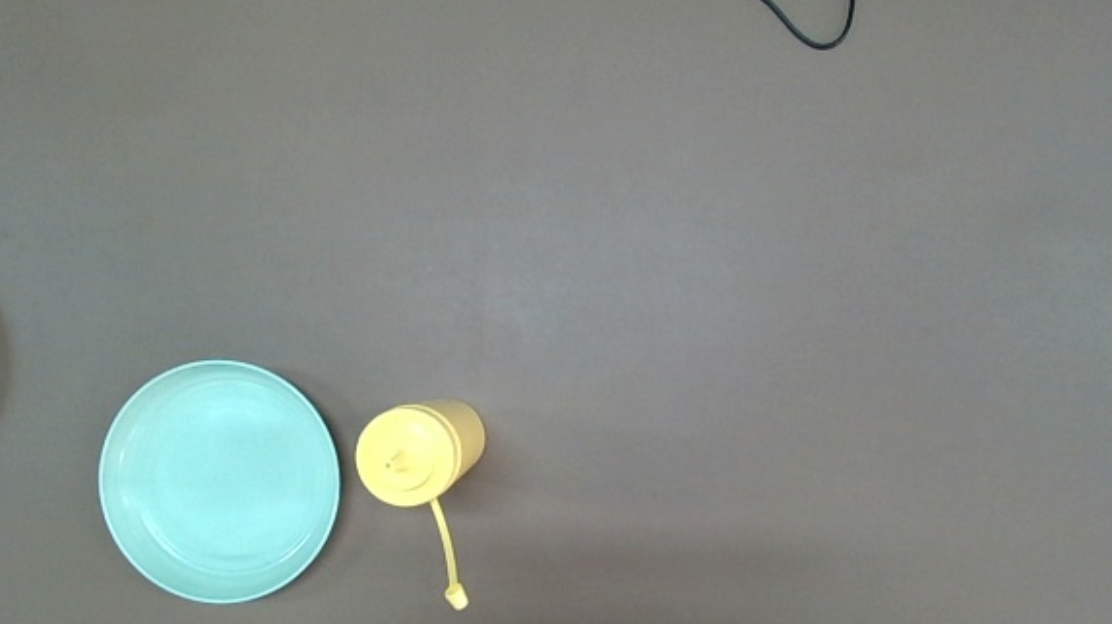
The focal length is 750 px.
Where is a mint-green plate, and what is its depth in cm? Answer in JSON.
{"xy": [219, 462], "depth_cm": 62.3}
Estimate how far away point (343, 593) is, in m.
0.631
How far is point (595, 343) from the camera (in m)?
0.623
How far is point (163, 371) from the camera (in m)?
0.630
